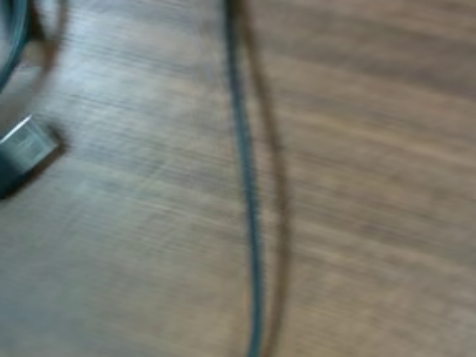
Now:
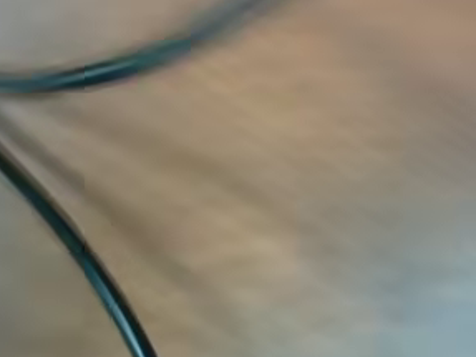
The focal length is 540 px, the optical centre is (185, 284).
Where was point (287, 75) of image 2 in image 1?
out of view
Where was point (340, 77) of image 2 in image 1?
out of view
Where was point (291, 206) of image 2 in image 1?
out of view
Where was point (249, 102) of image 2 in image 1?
out of view
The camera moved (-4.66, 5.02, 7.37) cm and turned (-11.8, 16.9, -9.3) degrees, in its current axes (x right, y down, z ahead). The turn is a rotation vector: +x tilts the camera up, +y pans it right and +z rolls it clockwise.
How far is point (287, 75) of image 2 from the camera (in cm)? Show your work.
In image 1: out of view, so can't triangulate
Depth: about 10.1 cm
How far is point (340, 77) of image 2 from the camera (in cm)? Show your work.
In image 1: out of view, so can't triangulate
Depth: about 10.1 cm
